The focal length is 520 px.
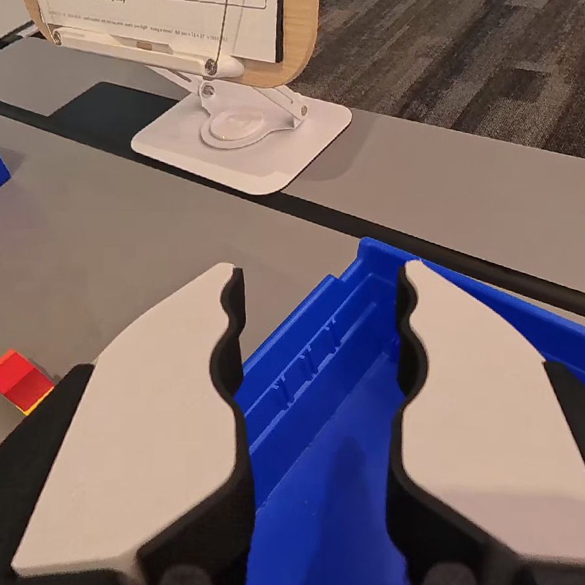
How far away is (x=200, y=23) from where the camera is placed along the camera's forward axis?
41.1cm

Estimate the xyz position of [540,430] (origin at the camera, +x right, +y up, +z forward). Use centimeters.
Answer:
(3.9, -2.1, 7.7)

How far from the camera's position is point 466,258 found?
41.4 centimetres

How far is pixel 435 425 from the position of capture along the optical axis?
3.12 inches

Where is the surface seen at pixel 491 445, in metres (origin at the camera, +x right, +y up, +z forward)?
(0.030, -0.023, 0.075)

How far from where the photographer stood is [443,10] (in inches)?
90.55

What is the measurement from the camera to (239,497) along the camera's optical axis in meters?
0.074

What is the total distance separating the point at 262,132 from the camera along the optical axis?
0.573 m

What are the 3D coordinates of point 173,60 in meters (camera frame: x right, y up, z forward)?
(-0.093, 0.187, 0.426)

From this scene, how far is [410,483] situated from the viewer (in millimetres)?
71

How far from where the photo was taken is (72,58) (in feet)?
2.683

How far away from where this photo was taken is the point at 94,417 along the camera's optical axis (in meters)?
0.085
